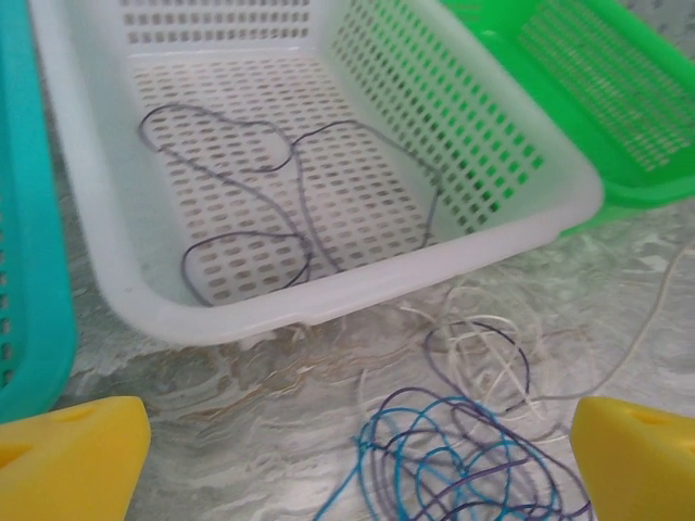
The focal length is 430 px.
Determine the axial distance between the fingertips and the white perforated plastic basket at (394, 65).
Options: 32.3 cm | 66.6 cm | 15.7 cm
32.3 cm
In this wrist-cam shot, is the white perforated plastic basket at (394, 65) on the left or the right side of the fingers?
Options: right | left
right
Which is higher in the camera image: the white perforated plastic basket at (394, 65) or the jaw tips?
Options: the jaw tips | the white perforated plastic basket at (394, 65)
the white perforated plastic basket at (394, 65)
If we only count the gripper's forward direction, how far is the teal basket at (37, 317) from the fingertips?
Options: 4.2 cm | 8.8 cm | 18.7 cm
4.2 cm
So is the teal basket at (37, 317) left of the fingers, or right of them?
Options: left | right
left
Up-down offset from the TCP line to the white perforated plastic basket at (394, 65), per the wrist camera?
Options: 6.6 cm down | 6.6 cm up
6.6 cm up
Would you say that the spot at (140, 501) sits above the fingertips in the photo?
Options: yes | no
no
